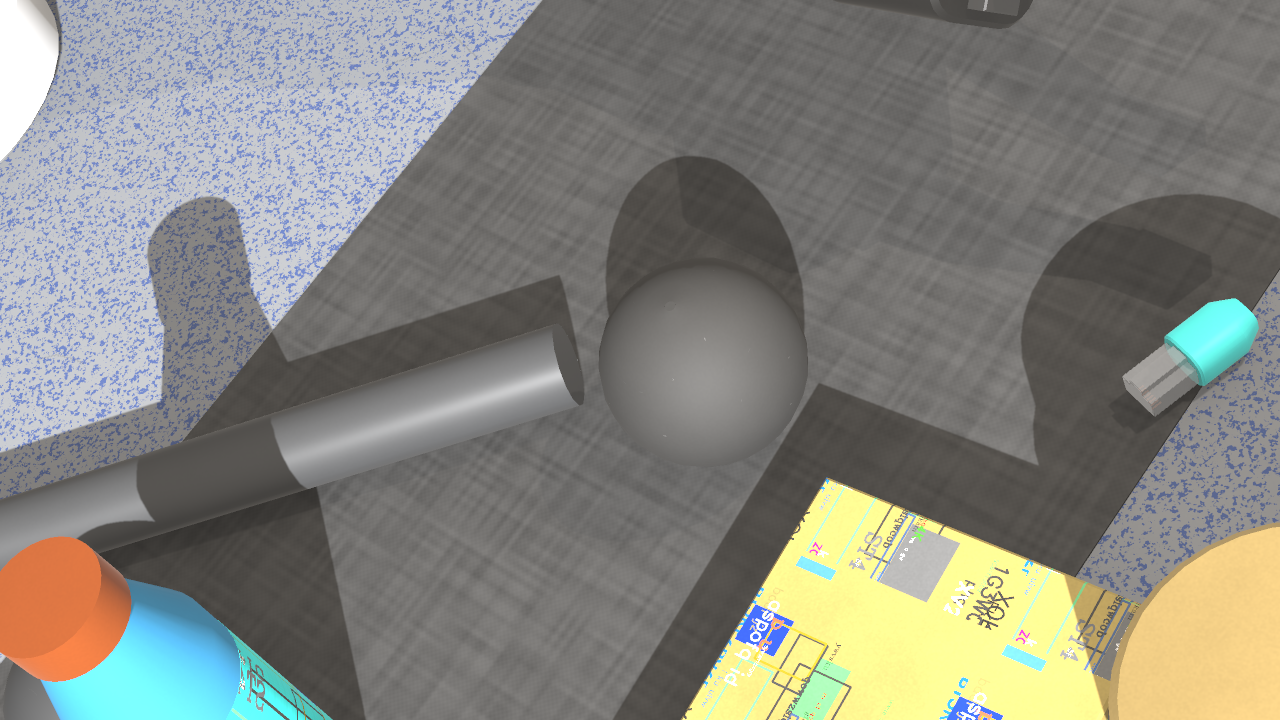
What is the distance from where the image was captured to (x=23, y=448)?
2.273 feet

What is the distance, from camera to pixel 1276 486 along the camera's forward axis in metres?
0.542

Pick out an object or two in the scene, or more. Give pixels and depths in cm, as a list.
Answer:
- plug [1193, 354]: 55.3 cm

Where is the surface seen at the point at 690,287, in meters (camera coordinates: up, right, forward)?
(0.019, 0.013, 0.564)

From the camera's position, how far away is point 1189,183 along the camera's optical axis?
1.958 ft

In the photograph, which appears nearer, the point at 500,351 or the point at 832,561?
the point at 832,561

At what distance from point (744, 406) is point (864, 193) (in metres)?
0.102

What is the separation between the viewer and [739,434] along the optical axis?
1.855 feet

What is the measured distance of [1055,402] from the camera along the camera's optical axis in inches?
22.63

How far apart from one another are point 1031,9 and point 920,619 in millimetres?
220

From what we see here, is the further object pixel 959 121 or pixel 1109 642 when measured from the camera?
pixel 959 121

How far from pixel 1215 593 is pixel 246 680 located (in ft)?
0.768

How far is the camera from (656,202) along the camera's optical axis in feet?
2.156

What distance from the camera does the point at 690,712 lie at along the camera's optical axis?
20.55 inches

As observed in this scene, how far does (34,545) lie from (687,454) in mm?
171

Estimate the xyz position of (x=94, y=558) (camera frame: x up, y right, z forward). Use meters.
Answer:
(-0.044, -0.122, 0.483)

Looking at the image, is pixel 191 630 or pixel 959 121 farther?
pixel 959 121

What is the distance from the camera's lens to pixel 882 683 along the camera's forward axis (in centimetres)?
50.9
